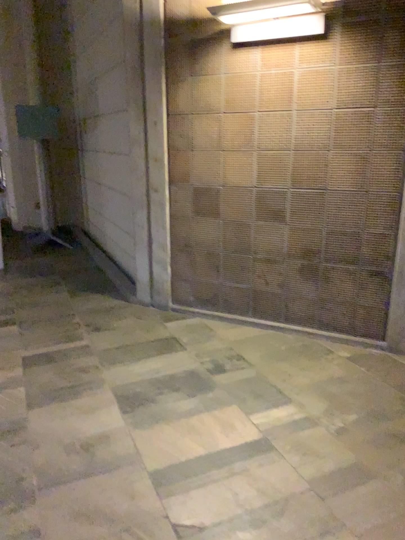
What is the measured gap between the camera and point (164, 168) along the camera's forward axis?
137 inches

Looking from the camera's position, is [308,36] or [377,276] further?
[377,276]

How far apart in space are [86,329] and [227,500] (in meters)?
1.94

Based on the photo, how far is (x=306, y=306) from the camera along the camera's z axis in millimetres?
3258

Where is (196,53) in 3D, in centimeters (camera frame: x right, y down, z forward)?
(-4, -148, 315)

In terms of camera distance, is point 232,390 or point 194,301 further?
point 194,301

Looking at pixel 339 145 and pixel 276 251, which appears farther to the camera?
pixel 276 251

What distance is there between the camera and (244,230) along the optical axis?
3322 millimetres

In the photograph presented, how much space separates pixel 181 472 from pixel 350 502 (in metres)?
0.70

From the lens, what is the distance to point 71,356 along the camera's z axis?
298cm

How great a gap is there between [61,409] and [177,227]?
167cm

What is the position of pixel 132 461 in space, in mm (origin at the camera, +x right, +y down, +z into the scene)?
(-308, 886, 2010)

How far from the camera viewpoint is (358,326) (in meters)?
3.13

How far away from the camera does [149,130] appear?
3.42 meters

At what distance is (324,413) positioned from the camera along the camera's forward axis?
7.80ft

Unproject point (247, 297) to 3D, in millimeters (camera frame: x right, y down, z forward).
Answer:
(348, 257, 3457)

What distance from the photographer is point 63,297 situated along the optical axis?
4.05 metres

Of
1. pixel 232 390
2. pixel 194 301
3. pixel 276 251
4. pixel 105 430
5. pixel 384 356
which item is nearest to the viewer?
pixel 105 430

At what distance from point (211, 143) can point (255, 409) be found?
1.88m

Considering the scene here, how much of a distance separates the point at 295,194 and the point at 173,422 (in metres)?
1.71

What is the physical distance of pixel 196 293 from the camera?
3652 mm

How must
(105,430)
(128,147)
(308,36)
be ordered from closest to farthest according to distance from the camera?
(105,430) → (308,36) → (128,147)

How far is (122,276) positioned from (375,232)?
2.43 m
